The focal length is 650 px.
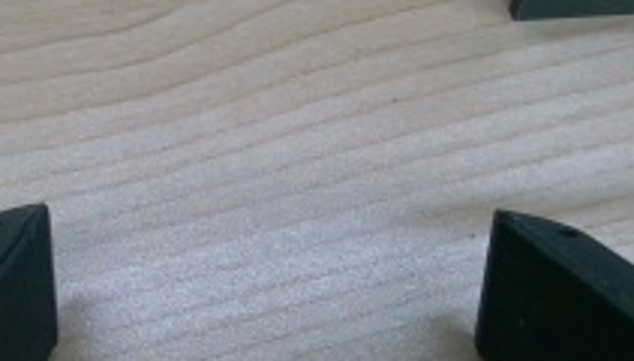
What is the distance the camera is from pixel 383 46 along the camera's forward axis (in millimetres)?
146

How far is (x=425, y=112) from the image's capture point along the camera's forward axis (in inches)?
5.45

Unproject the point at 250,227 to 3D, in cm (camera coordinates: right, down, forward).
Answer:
(-1.2, 0.9, 11.9)

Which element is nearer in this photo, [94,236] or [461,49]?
[94,236]

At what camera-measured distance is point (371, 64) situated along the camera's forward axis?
14.3 centimetres

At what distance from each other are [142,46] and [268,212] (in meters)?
0.047

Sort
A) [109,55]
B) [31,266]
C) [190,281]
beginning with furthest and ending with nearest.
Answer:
[109,55] > [190,281] > [31,266]

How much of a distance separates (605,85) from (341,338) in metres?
0.081

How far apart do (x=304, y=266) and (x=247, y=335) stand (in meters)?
0.017

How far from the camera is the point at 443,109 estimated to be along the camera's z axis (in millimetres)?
139

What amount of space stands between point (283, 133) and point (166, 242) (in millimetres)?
33

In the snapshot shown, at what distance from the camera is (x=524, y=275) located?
0.086m

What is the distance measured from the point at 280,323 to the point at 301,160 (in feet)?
0.108

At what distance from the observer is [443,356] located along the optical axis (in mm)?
113

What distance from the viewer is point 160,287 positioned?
11.1 cm

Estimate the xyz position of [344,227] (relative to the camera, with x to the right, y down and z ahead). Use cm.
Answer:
(0.4, 0.9, 12.3)

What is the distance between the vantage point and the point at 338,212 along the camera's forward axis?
0.124 meters

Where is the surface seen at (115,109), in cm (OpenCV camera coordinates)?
(-4.1, -1.4, 12.8)

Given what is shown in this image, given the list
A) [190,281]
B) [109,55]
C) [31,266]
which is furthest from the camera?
[109,55]

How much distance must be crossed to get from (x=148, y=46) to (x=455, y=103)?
6.5 centimetres

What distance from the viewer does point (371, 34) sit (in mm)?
148

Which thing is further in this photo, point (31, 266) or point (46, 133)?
point (46, 133)

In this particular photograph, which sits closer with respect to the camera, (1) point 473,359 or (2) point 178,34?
(1) point 473,359
